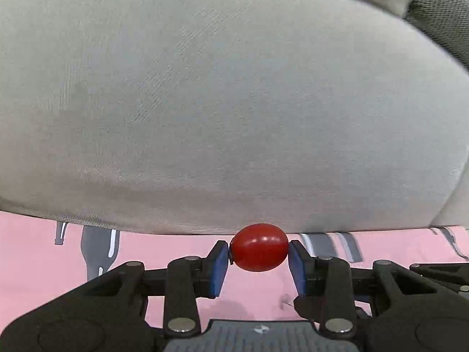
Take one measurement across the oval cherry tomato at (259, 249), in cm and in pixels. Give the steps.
Physical size ≈ 2.7 cm
Endpoints: (259, 223), (259, 271)
Size in the image = 271 - 223 = 48 px
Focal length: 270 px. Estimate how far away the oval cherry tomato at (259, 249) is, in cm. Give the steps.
Depth = focal length · physical size / size in the image = 270 · 2.7 / 48 = 15.2 cm
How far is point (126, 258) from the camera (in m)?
0.24
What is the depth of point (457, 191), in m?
0.40
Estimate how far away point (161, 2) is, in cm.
17.5
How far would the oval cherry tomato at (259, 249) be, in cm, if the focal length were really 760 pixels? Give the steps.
Depth = focal length · physical size / size in the image = 760 · 2.7 / 48 = 42.8 cm
